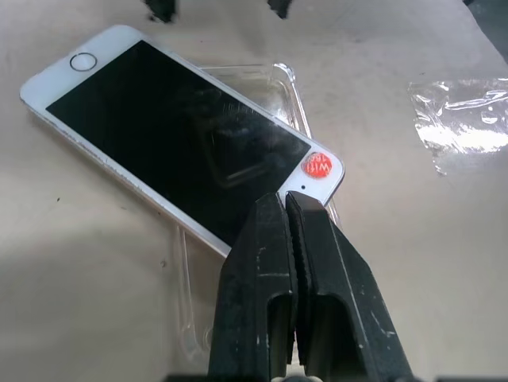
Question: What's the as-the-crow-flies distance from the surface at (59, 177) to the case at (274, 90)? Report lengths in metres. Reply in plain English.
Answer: approx 0.098 meters

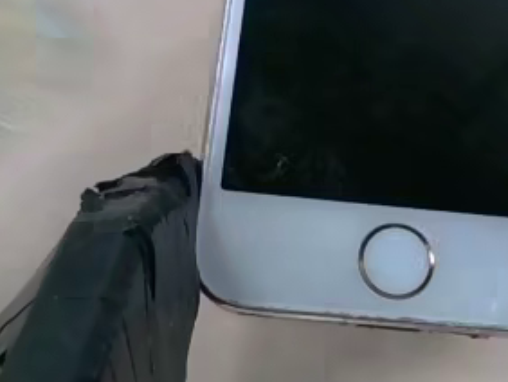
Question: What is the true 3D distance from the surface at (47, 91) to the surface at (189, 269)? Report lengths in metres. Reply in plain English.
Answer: That's roughly 0.068 meters.

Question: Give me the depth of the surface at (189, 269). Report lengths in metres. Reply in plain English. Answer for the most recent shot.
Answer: Roughly 0.094 meters from the viewpoint.

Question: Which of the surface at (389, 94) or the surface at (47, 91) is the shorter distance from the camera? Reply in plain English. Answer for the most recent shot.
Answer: Pretty sure it's the surface at (389, 94).

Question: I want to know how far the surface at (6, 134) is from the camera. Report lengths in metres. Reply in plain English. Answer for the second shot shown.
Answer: I'd estimate 0.143 meters.

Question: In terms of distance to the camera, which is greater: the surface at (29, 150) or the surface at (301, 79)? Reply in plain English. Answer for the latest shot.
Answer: The surface at (29, 150) is the farther one.

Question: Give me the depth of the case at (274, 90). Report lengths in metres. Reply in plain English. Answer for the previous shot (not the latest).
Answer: Its depth is about 0.148 meters.

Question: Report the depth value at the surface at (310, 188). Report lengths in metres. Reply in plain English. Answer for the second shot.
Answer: Somewhere near 0.099 meters.

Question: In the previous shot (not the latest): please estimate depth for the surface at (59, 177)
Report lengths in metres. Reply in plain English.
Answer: Approximately 0.117 meters.

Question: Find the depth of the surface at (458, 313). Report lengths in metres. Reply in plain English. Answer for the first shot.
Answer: About 0.104 meters.

